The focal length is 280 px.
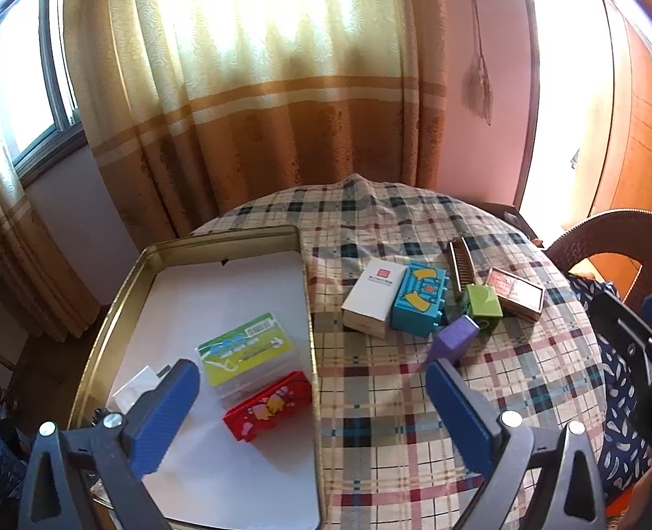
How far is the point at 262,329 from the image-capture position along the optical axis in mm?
209

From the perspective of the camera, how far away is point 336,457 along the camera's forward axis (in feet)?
0.522

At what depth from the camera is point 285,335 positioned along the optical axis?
0.670 ft

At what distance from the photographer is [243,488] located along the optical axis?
0.132 metres

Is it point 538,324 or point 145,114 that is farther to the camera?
point 145,114

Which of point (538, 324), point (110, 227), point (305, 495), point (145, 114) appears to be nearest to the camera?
point (305, 495)

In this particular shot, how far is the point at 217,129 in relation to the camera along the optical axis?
567 millimetres

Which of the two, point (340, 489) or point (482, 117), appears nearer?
point (340, 489)

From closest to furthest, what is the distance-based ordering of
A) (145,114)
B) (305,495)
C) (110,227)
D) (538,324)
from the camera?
1. (305,495)
2. (538,324)
3. (145,114)
4. (110,227)

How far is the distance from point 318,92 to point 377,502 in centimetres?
70.3

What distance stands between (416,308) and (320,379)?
99mm

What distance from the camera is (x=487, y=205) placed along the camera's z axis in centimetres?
86.8

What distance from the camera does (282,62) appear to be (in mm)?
520

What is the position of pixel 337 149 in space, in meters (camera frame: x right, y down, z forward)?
(0.030, -0.281, 0.626)

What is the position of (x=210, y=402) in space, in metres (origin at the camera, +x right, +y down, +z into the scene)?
(-0.091, 0.109, 0.184)

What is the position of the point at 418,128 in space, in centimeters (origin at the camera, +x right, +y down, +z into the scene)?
(23.1, -33.9, 59.0)

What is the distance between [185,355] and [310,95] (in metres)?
0.609

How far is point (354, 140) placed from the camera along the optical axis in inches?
26.35

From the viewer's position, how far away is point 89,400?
0.141 m

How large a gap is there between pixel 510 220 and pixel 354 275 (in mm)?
813

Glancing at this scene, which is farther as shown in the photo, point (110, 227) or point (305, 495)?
point (110, 227)

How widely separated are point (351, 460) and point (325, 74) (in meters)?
0.668

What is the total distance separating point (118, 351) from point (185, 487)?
0.491ft
